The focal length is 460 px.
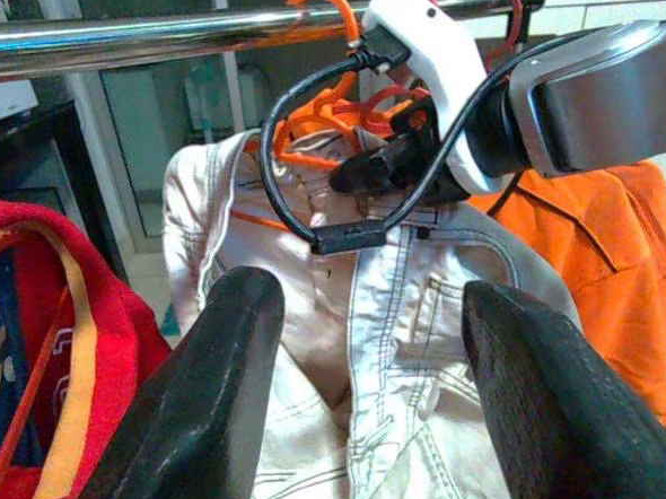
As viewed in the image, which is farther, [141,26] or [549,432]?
[141,26]

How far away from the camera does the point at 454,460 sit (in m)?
0.323

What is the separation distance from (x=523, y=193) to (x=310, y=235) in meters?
0.281

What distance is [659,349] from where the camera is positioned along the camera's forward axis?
416 millimetres

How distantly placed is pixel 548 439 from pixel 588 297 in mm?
413

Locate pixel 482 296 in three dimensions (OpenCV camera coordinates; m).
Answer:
(0.030, 0.009, 0.093)

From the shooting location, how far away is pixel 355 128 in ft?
1.010

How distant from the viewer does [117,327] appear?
302mm

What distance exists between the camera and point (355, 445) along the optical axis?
0.304 m

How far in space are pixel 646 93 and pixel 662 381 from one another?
34.6cm

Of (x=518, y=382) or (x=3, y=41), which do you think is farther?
(x=3, y=41)

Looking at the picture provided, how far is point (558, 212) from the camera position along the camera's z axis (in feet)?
1.331

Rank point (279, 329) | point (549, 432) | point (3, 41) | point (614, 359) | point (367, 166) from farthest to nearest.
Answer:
point (614, 359), point (367, 166), point (3, 41), point (279, 329), point (549, 432)

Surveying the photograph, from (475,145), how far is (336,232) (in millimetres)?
88

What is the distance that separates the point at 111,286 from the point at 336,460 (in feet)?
0.632

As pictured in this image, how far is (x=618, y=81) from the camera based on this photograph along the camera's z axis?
0.179 meters

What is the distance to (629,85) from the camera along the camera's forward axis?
0.588ft

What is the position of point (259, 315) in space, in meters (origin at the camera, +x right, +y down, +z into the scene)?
(-0.013, 0.011, 0.080)

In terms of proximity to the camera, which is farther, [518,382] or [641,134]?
[641,134]

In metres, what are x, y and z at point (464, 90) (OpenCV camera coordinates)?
(0.064, -0.077, 0.222)

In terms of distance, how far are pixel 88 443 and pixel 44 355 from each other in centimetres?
5.9

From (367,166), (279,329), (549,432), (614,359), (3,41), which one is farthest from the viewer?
(614,359)

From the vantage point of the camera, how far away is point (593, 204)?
1.307 feet
